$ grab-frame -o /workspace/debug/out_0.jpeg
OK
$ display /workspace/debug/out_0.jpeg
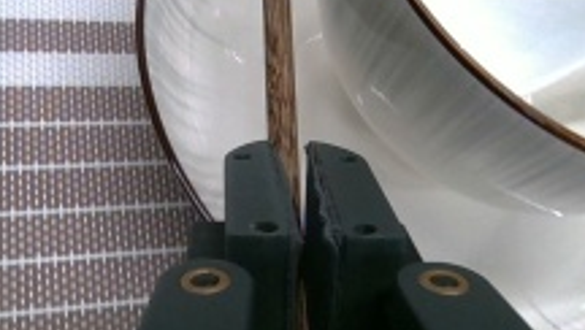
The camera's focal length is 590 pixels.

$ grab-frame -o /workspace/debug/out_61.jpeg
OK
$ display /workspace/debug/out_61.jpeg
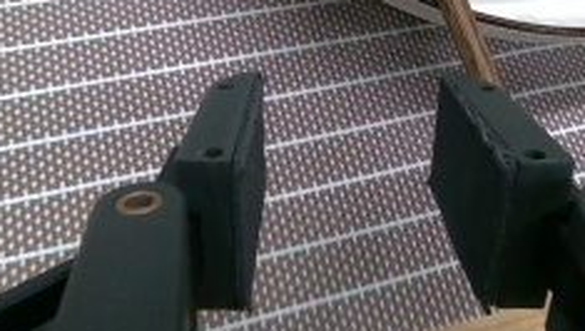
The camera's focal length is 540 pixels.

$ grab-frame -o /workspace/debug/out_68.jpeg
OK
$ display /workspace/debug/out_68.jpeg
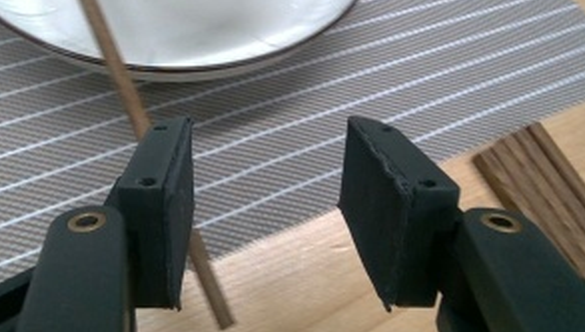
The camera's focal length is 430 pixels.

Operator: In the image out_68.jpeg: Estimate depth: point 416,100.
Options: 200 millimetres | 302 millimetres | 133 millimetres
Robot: 200 millimetres
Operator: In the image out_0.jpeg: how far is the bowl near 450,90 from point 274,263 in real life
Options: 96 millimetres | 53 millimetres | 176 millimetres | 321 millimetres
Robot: 53 millimetres
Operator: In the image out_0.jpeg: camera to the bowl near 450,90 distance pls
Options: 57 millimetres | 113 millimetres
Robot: 113 millimetres
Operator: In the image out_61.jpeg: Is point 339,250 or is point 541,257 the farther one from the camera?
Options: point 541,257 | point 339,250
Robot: point 339,250
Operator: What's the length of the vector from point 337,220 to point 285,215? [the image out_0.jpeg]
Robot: 8 millimetres
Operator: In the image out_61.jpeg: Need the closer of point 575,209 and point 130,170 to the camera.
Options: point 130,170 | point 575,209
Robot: point 575,209
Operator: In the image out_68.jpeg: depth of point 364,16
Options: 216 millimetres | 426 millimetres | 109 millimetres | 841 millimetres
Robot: 216 millimetres
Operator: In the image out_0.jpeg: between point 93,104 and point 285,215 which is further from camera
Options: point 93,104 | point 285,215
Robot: point 93,104
